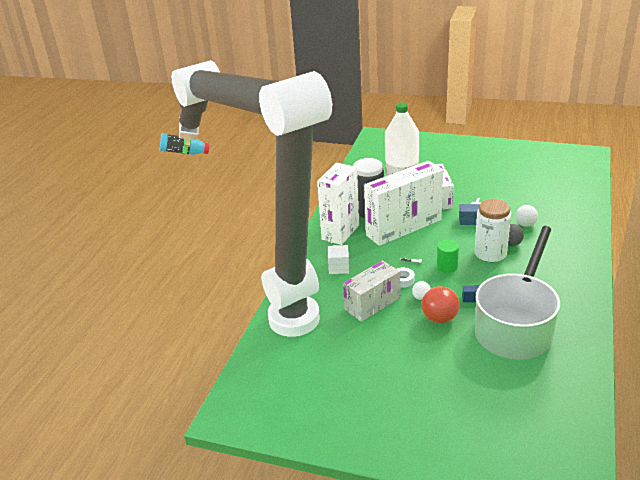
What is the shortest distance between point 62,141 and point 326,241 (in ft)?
10.000

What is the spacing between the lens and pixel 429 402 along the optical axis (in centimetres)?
142.0

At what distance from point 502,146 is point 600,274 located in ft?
2.205

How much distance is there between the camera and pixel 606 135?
404.3 cm

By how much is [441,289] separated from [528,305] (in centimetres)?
20.7

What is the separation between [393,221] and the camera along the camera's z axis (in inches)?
72.80

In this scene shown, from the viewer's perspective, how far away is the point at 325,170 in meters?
3.918

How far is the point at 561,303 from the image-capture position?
64.42 inches

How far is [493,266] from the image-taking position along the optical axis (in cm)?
176.4

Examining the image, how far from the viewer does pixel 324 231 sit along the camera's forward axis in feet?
6.178

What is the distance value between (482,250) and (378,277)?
0.303 meters

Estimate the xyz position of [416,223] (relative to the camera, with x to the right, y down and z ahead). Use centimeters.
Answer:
(25.4, -4.3, 189.9)

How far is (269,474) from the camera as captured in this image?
2.314 metres

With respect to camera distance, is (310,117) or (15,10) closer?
(310,117)

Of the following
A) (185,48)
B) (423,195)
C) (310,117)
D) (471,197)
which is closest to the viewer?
(310,117)

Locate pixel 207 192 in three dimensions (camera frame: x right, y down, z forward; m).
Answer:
(-0.594, -0.251, 3.804)

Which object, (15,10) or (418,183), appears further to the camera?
(15,10)
